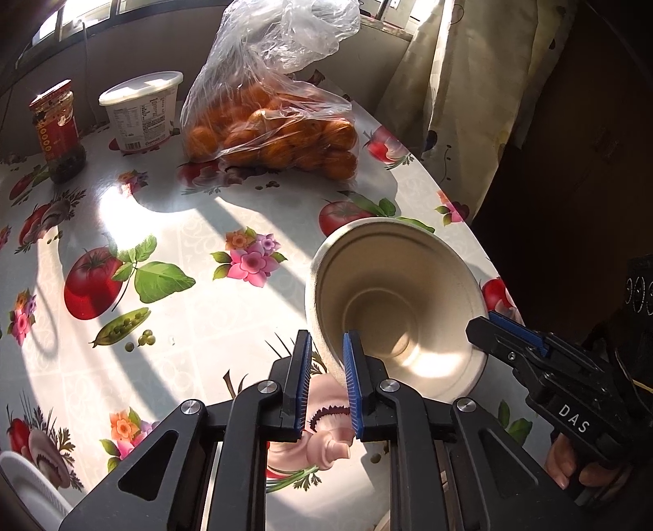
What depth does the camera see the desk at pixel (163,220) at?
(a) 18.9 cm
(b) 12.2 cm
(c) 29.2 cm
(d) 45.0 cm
a

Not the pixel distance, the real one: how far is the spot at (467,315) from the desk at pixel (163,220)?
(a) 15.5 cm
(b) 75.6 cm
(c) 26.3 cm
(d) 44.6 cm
c

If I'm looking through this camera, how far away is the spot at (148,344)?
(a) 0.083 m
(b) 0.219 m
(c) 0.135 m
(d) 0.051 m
c

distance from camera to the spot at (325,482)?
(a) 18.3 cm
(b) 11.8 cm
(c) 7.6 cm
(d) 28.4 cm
b

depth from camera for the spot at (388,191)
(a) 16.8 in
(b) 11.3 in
b

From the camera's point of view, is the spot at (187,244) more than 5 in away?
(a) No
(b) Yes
b

